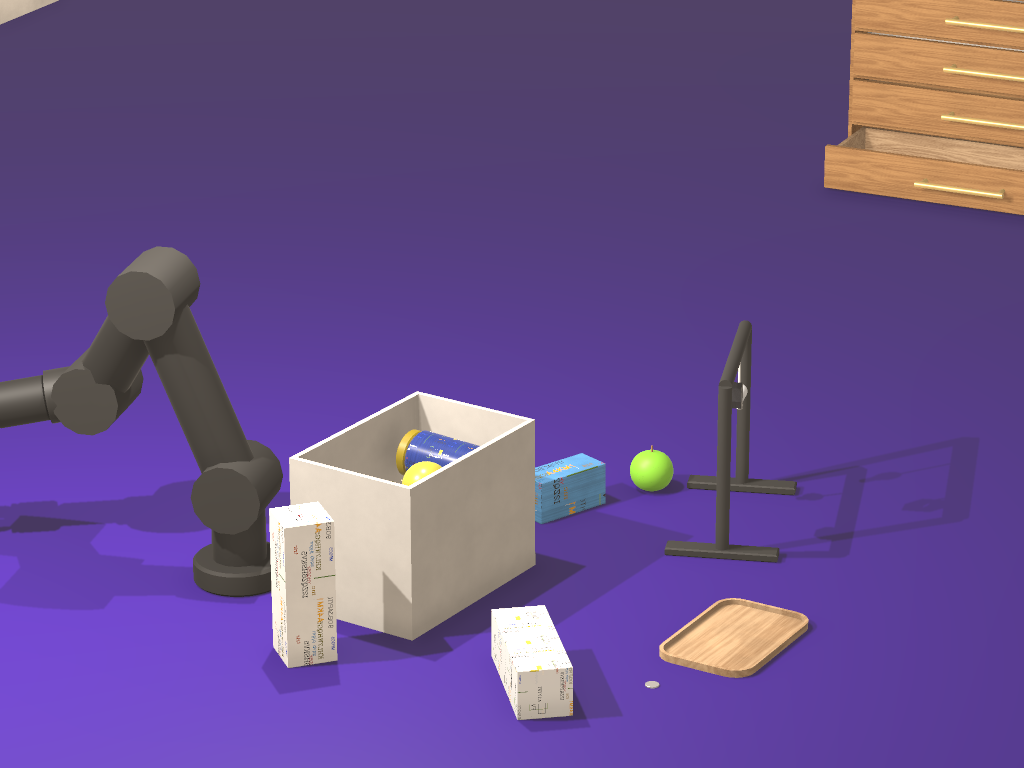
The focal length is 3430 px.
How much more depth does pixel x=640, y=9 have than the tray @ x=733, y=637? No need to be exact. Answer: Approximately 10 feet.
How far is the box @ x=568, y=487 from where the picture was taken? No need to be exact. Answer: Approximately 16 feet.
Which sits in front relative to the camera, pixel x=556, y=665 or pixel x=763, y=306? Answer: Pixel x=556, y=665.
